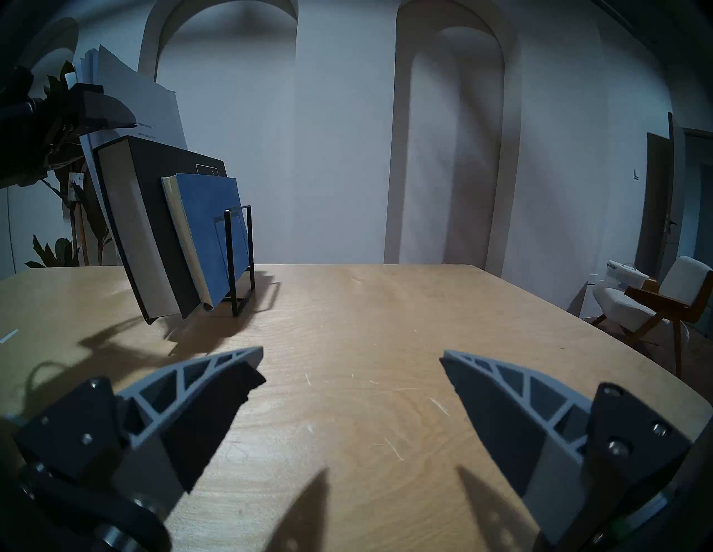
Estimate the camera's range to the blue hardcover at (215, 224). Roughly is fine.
0.3 meters
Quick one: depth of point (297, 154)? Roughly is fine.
1.3 meters
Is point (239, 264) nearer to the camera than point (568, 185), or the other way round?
point (239, 264)
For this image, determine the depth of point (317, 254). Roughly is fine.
1.4 meters
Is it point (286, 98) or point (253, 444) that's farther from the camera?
point (286, 98)
